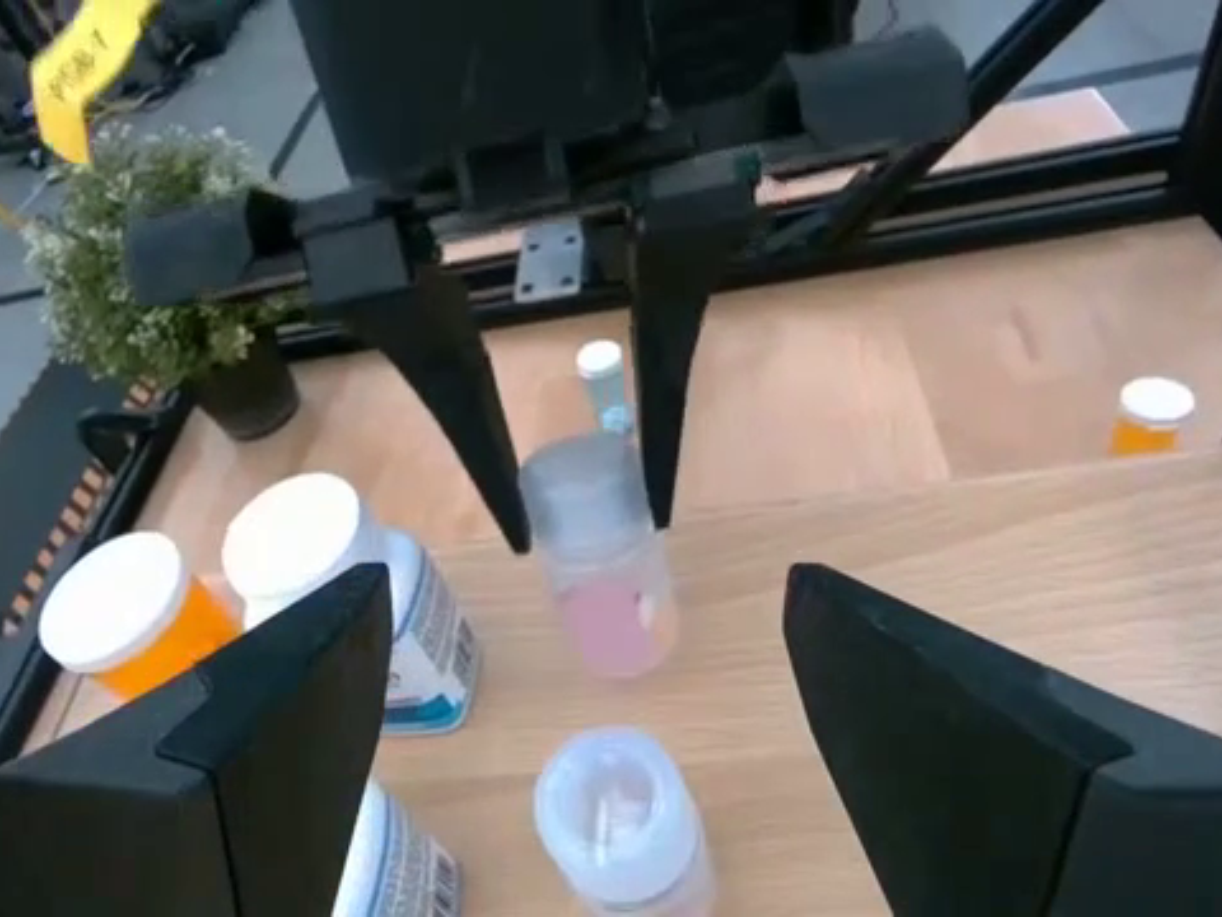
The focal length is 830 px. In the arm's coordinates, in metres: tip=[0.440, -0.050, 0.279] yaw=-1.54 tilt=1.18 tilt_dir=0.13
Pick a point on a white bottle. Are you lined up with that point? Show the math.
White bottle: at (617, 816)
Going straight down, the gripper lands at: (661, 850)
Gap right in the picture ≈ -0.007 m
Gap up in the picture ≈ 0.005 m
Picture right, in the arm's axes = (cos(yaw), sin(yaw)) = (cos(-1.54), sin(-1.54)) = (0.031, -1.000)
Picture up, in the arm's axes = (-sin(yaw), cos(yaw)) = (1.000, 0.031)
Move = gap right × picture right + gap up × picture up = -0.007 × (0.031, -1.000) + 0.005 × (1.000, 0.031) = (0.005, 0.007) m
Target = tip + move = (0.440, -0.050) + (0.005, 0.007) = (0.445, -0.043) m
Length of the move = √(0.005² + 0.007²) = 0.009 m
Lined up (within 0.02 m)? 0.009 < 0.02, so yes
